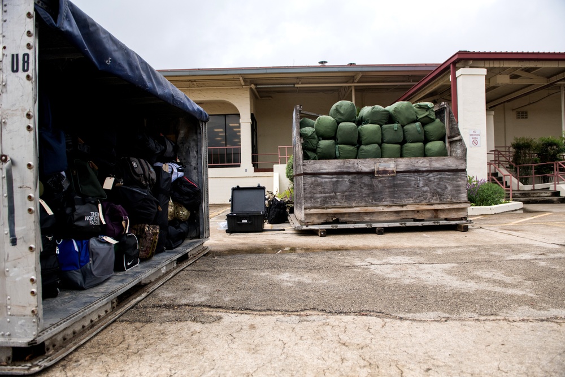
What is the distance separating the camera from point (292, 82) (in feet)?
53.6

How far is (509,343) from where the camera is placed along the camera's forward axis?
2.16m

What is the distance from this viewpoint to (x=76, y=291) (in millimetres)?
2809

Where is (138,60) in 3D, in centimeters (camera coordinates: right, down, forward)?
(-131, -117, 304)

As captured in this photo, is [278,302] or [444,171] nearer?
[278,302]

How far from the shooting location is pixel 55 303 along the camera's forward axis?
2498 millimetres

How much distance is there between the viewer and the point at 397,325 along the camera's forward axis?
2.46 m

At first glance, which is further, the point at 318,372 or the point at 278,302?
the point at 278,302

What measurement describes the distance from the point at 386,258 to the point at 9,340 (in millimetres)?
4011

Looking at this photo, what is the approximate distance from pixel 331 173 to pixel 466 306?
164 inches

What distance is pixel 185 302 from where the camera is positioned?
3.05 meters

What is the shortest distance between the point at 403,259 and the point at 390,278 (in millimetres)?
1033

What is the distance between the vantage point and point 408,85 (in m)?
17.2

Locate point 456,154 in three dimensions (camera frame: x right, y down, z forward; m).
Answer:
(3.60, -0.71, 6.89)

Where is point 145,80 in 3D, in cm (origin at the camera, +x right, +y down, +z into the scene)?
(-126, -100, 308)

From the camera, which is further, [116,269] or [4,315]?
[116,269]

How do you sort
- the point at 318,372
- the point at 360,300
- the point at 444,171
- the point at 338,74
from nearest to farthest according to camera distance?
the point at 318,372 → the point at 360,300 → the point at 444,171 → the point at 338,74

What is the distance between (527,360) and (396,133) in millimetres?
5491

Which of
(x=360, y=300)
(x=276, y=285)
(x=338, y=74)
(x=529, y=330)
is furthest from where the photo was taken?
(x=338, y=74)

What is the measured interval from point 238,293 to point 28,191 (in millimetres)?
1975

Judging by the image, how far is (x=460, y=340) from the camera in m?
2.21

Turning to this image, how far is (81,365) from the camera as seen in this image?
2.01 metres

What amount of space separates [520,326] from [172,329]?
2.53 metres
